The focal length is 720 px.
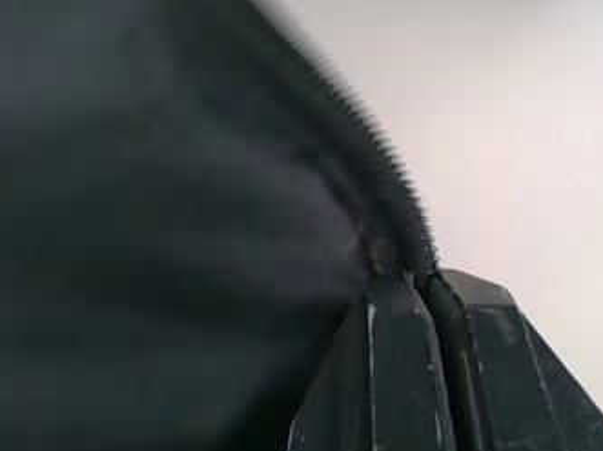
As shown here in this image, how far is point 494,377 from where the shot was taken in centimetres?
6.7

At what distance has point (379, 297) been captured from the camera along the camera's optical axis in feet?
0.258

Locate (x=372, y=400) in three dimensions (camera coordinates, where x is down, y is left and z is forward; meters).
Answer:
(0.016, -0.006, 0.065)

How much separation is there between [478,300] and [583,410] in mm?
17

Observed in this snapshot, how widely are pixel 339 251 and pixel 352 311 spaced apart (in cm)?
2.9

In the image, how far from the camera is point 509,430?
6.2 centimetres

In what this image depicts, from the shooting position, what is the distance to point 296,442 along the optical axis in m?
0.065

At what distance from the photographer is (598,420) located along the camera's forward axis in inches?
2.55

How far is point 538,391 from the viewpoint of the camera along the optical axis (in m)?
0.067

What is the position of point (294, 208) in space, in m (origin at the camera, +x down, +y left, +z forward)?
(-0.003, 0.001, 0.113)

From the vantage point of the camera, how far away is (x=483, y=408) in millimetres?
65

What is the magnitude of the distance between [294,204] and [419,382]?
5.2cm

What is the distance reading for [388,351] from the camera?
7.0cm

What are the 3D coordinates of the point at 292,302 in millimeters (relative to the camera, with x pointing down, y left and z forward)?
(11, 1, 103)

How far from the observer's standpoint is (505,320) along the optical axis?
7.5cm
